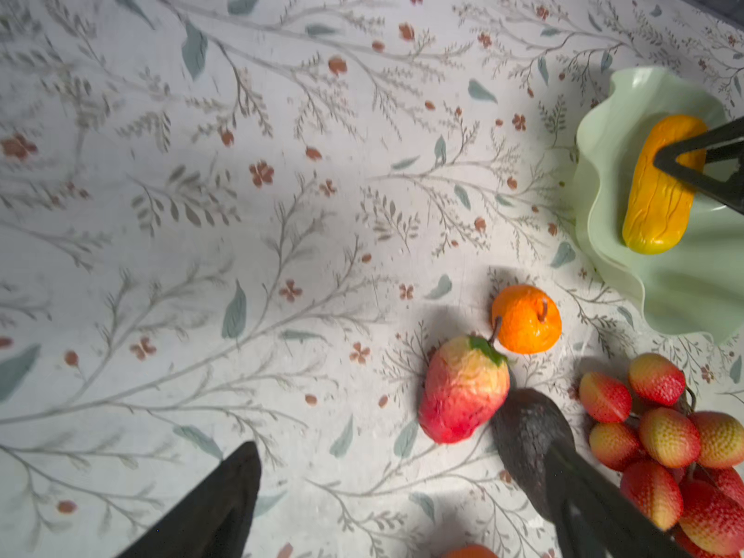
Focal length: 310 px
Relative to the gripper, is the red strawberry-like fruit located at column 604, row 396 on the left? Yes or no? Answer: No
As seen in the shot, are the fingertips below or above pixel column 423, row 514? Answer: Above
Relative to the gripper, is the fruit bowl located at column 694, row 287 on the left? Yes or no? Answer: No
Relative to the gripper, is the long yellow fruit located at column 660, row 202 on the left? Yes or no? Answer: No
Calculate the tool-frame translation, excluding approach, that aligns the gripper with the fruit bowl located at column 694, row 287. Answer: Right: 277 mm / down: 50 mm
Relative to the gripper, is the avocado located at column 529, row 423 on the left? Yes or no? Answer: No
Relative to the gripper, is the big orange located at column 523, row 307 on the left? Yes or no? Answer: No
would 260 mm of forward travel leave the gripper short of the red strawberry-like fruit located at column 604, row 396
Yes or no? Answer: No
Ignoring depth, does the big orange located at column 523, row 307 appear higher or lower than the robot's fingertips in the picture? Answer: Higher
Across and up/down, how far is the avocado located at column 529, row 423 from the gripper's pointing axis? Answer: Right: 85 mm / down: 82 mm
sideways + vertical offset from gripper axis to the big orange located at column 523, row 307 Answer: Right: 90 mm / down: 31 mm
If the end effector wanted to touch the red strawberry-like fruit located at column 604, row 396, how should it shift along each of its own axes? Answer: Right: 162 mm / down: 100 mm / forward: 118 mm
